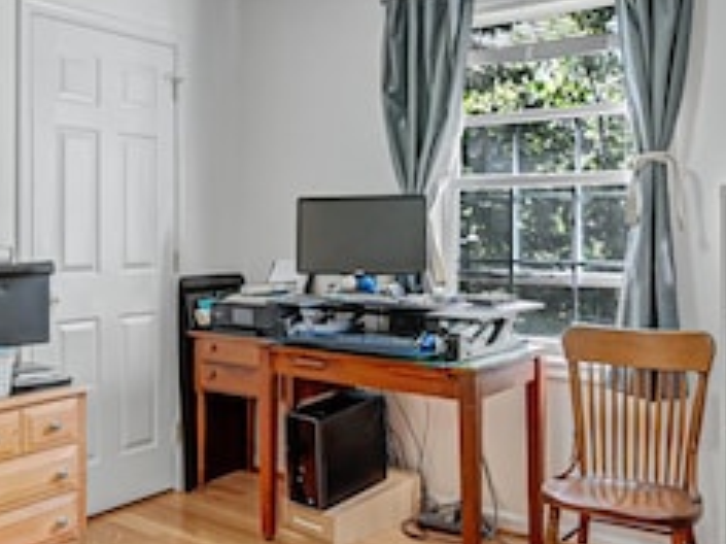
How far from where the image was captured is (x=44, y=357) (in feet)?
11.4

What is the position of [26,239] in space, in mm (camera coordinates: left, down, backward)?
(1389, -137, -3352)

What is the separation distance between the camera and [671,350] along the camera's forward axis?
2875mm

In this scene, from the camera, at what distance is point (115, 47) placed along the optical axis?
12.2ft

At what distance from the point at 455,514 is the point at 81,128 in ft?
7.57

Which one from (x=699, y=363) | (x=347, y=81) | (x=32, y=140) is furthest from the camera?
(x=347, y=81)

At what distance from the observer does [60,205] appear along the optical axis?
3.50 metres

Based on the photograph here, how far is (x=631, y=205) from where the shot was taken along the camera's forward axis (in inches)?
131

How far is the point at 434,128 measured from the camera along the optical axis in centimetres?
375

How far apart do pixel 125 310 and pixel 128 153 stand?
2.39ft

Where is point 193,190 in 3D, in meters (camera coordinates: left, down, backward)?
(0.87, -0.42, -4.20)

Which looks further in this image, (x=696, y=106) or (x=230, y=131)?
(x=230, y=131)

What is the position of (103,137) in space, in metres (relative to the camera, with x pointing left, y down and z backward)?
(1.18, -0.61, -3.68)

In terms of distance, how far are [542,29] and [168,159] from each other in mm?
1814

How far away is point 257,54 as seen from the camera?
4.37 m

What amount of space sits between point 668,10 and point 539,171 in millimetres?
828

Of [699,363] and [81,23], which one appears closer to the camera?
[699,363]

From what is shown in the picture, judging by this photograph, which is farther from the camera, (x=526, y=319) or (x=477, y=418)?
(x=526, y=319)

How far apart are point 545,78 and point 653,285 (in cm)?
100

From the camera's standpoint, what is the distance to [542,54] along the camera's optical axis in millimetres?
3631

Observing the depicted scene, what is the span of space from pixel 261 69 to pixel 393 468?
2.08 metres

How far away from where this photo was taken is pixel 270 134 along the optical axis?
4.34m

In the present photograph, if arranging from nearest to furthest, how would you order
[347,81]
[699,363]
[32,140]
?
[699,363] → [32,140] → [347,81]
